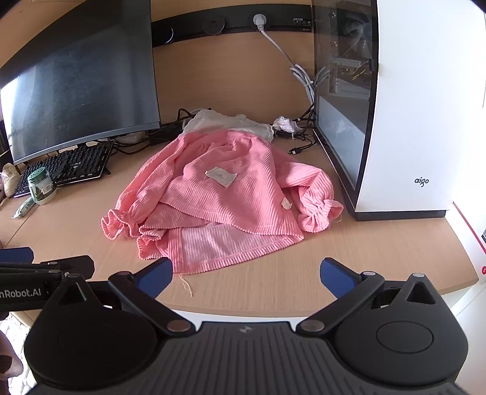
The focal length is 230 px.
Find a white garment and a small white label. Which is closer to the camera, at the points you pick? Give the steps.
White garment: at (225, 123), depth ≈ 57.8 cm
Small white label: at (221, 176), depth ≈ 37.8 cm
Comparison: 37.8 < 57.8
Answer: small white label
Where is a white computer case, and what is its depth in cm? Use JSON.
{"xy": [425, 106], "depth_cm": 21.1}
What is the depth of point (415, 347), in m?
0.039
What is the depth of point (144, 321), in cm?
5.6
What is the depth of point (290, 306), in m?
0.231
